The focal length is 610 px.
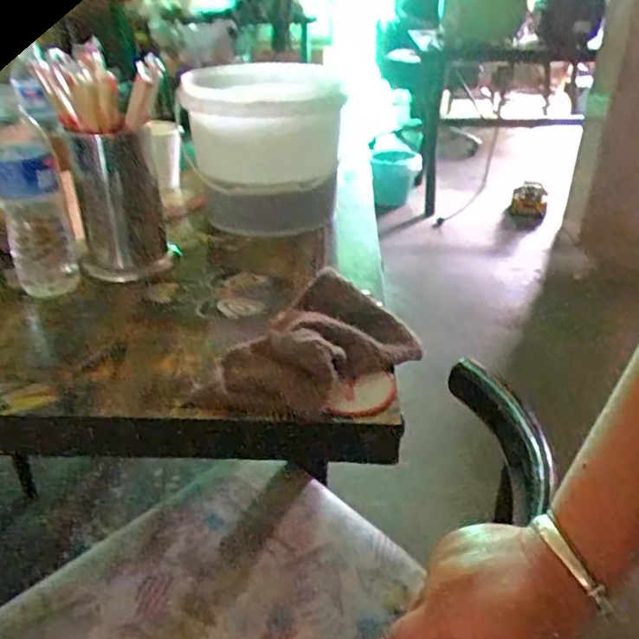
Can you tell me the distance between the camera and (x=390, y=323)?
2.092ft

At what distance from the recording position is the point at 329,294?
63.8 cm

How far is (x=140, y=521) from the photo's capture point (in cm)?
79.6

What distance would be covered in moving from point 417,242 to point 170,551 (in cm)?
213.7

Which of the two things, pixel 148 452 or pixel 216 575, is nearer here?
pixel 148 452

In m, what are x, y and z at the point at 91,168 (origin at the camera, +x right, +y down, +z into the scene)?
(-0.278, -0.184, 0.743)

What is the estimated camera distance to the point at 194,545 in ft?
2.49

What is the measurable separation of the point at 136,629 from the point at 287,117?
61.2cm

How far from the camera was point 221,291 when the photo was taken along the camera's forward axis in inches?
28.24

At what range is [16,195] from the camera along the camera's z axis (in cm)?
65.9

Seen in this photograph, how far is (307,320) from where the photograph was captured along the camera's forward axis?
0.58 metres

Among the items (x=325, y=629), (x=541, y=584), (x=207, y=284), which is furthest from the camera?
(x=207, y=284)

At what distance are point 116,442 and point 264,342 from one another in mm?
165

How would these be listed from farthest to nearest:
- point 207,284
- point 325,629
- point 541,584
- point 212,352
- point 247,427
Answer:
point 207,284 → point 325,629 → point 212,352 → point 247,427 → point 541,584

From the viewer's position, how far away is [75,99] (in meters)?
0.69

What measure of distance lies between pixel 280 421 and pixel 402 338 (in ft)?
0.57

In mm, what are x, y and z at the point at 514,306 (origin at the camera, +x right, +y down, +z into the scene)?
(788, -51, 2461)

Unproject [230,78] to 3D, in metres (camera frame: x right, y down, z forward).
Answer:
(-0.137, -0.372, 0.942)

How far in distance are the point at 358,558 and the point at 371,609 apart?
6.9cm

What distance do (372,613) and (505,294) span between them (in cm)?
193.7

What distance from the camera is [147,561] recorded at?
28.83 inches

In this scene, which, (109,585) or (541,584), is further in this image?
(109,585)

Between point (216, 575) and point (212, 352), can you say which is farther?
point (216, 575)
